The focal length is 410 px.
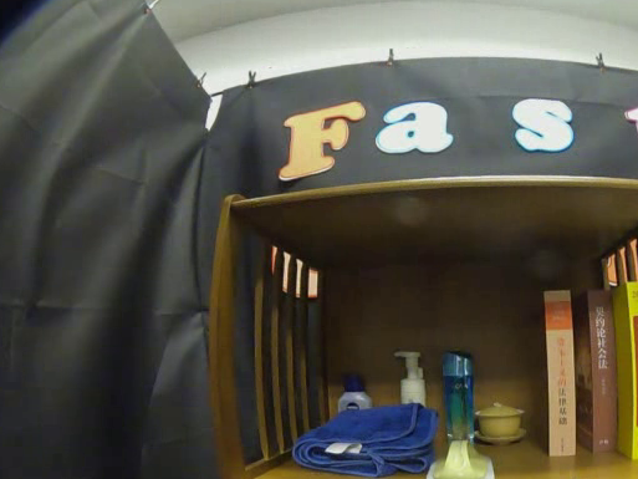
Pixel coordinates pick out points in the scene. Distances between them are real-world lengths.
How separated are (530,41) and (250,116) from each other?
1.355m

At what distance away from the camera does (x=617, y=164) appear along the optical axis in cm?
114.2

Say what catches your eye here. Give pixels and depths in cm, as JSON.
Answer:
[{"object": "small lidded cup", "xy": [499, 419], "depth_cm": 53.6}, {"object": "pump bottle", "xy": [412, 378], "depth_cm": 66.2}, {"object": "folded blue towel", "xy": [365, 439], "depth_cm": 47.3}]

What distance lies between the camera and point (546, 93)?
138.8 cm

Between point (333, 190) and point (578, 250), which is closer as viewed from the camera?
point (333, 190)

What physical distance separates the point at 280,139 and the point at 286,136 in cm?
2.8

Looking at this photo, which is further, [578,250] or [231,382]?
[578,250]

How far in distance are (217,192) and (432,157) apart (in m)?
0.762

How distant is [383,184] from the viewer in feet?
1.547

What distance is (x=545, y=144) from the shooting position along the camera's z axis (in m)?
1.258

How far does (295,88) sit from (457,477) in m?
1.757

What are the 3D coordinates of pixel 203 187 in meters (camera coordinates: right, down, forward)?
(-0.446, -0.239, 1.495)

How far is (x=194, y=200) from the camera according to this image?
4.754ft

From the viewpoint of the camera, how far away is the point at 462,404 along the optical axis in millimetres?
597

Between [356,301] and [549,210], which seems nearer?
[549,210]

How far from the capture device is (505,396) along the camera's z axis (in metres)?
0.621

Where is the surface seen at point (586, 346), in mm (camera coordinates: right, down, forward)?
(380, 168, 473)

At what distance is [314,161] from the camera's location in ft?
4.759
